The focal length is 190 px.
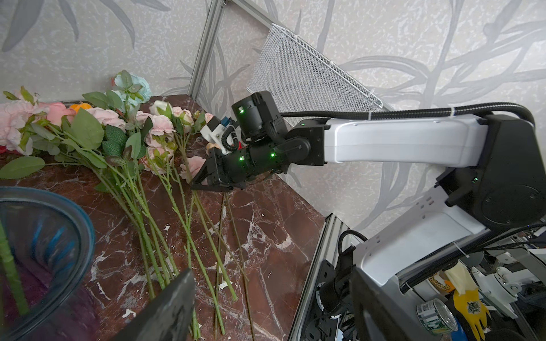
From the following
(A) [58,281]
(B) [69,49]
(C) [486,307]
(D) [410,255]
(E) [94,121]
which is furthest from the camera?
(C) [486,307]

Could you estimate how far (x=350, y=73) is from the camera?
56.0cm

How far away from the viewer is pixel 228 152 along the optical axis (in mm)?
373

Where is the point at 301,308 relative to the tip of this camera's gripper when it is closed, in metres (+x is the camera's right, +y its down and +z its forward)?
(0.066, 0.233, 0.325)

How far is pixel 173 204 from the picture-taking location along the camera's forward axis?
1.305 ft

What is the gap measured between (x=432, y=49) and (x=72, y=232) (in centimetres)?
71.2

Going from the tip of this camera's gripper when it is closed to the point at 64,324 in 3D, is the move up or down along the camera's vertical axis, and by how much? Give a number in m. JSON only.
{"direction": "down", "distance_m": 0.074}

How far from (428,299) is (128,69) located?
1.148 meters

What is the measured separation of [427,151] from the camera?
24.4cm

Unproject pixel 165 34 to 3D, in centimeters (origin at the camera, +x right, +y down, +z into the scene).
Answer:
(-32.7, -39.0, 58.7)

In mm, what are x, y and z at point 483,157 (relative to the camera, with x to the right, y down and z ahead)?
(240, -14, 217)

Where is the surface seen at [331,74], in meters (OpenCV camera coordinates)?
(0.171, -0.259, 0.554)

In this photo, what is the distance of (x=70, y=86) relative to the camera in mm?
479

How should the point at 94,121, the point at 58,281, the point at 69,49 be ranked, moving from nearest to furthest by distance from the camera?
the point at 58,281 < the point at 94,121 < the point at 69,49

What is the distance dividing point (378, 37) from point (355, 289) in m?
0.616

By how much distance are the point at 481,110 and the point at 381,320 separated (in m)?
0.311

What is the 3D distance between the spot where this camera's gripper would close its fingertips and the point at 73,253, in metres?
0.149

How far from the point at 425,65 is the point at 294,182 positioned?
50.1 centimetres

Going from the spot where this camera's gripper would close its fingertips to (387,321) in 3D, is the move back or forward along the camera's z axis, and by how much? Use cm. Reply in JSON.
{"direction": "back", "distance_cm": 3.2}

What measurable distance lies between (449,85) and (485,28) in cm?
11.4

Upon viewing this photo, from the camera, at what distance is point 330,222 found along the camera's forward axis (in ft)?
2.230

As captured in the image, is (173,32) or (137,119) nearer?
(137,119)

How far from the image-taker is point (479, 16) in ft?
1.381

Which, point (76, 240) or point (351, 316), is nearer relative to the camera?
point (76, 240)

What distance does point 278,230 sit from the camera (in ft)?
1.758

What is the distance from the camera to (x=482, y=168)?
8.61 inches

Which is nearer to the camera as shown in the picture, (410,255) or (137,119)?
(410,255)
